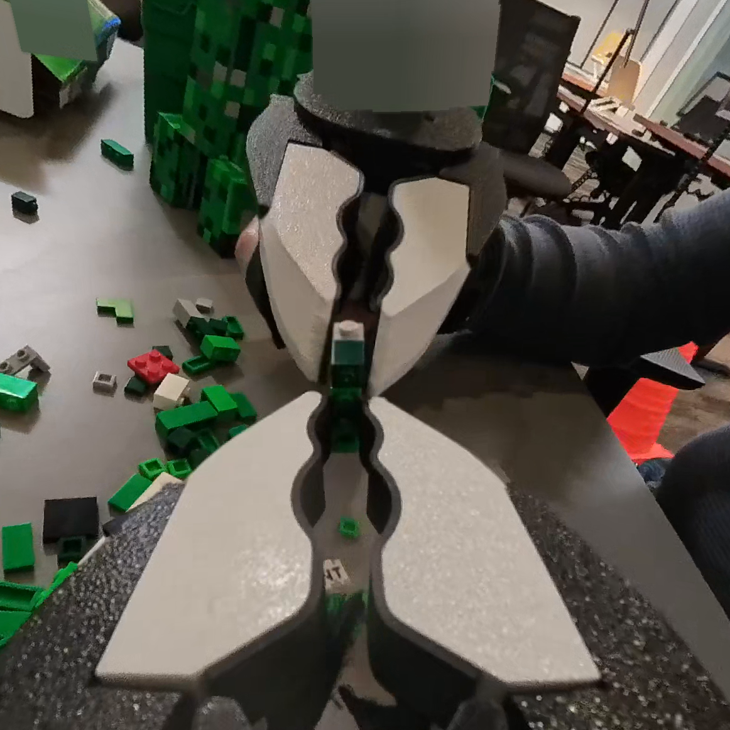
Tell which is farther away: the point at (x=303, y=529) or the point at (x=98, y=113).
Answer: the point at (x=98, y=113)
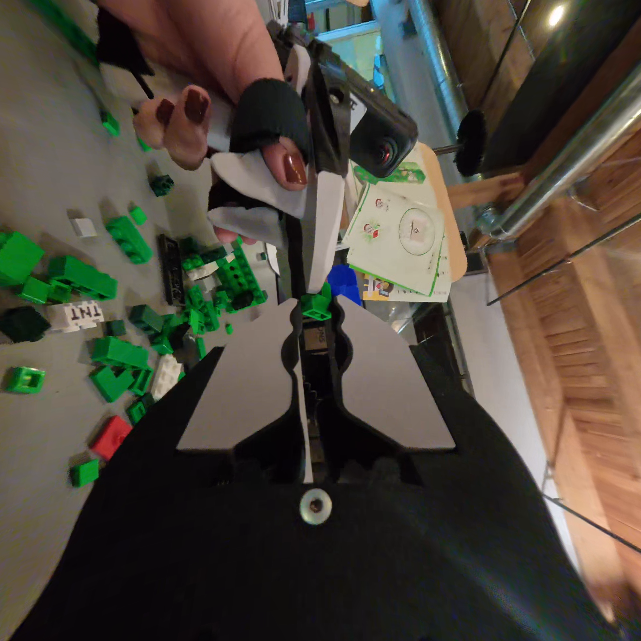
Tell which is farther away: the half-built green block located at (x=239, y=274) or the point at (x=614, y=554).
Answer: the point at (x=614, y=554)
